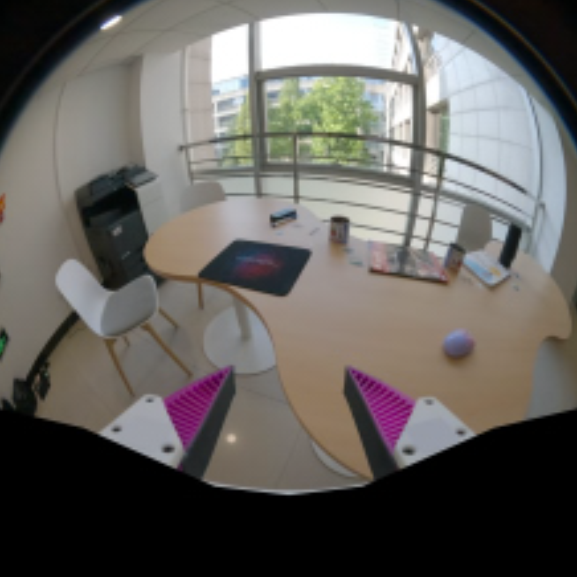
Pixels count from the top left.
(1) What depth does the camera see the dark cup @ (340, 231) at? Answer in inches.
Solution: 30.5 in
(2) How much farther from the viewer is point (326, 138) than the light wooden table @ (390, 308)? Answer in inches.
Solution: 45.7 in
(3) Give the pixel coordinates of a dark mouse mat.
Solution: (255, 263)
(4) Point (207, 350) from point (157, 406), distance? Answer in inches.
Solution: 54.4 in
